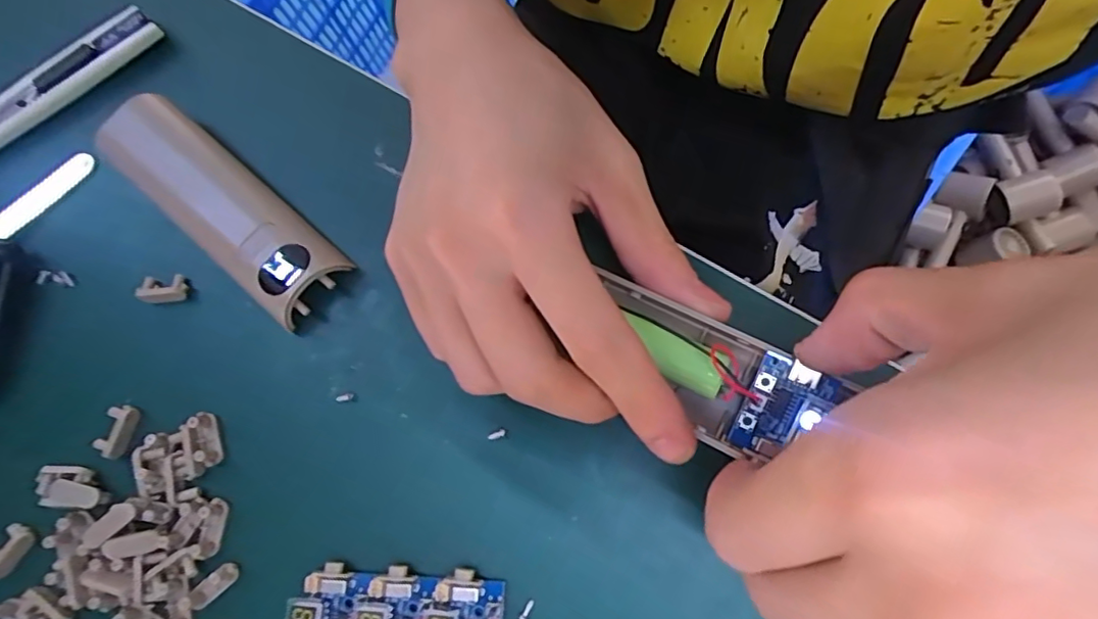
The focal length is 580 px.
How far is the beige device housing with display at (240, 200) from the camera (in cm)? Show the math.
Endpoints: (128, 99), (333, 287)
Actual size ≈ 10.5 cm
Apparent size = √((333 − 128)² + (287 − 99)²) = 278 px
Distance from the camera = focal length × actual size ÷ apparent size = 580 × 10.5 ÷ 278 = 21.9 cm
